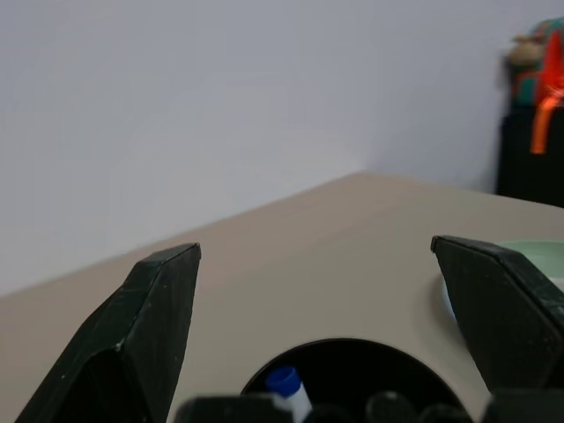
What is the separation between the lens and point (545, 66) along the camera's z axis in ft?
2.83

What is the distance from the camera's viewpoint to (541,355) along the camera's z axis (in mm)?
62

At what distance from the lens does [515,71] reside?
0.92 metres

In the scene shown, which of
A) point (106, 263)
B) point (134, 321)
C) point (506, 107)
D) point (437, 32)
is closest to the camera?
point (134, 321)

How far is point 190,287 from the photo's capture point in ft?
0.32

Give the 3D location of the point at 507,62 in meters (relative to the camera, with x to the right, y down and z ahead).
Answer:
(0.607, -0.411, 0.932)

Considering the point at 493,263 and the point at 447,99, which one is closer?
the point at 493,263

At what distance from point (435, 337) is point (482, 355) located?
24.6 centimetres

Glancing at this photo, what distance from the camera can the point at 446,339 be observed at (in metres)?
0.29

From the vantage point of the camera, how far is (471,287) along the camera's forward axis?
84 millimetres

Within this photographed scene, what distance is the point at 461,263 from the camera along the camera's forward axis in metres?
0.09

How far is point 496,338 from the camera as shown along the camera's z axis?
7.4cm

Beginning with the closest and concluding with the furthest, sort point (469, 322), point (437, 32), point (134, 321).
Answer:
point (134, 321) → point (469, 322) → point (437, 32)

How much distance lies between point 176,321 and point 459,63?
3.230ft

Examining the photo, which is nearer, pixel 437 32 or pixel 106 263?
pixel 106 263

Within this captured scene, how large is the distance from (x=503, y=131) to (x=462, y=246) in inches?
44.04

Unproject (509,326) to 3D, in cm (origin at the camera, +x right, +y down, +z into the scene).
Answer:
(4.6, 2.3, 7.0)

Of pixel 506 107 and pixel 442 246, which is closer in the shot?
pixel 442 246

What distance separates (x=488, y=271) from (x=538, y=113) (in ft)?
3.52

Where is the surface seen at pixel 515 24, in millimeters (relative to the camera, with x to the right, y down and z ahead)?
(604, -493, 896)

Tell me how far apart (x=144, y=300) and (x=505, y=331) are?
73 mm

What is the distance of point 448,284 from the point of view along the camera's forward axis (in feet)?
0.32
